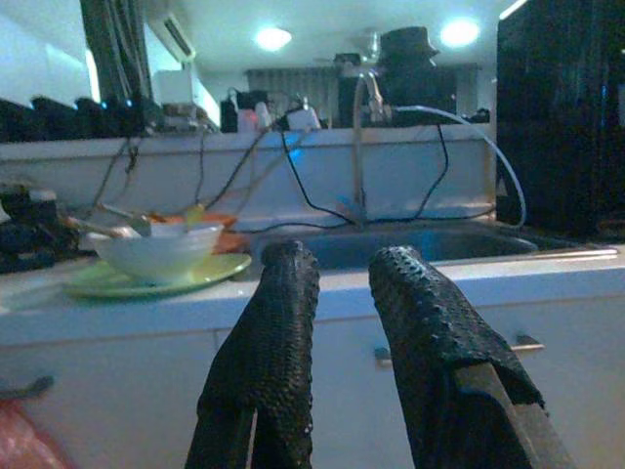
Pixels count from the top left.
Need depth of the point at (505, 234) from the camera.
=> Roughly 69.5 centimetres.
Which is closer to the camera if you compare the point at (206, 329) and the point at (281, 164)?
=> The point at (206, 329).
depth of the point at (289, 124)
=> Roughly 88.1 centimetres.
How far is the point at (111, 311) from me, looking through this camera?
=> Roughly 39.1 centimetres.
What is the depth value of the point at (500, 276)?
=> Roughly 42.9 centimetres.
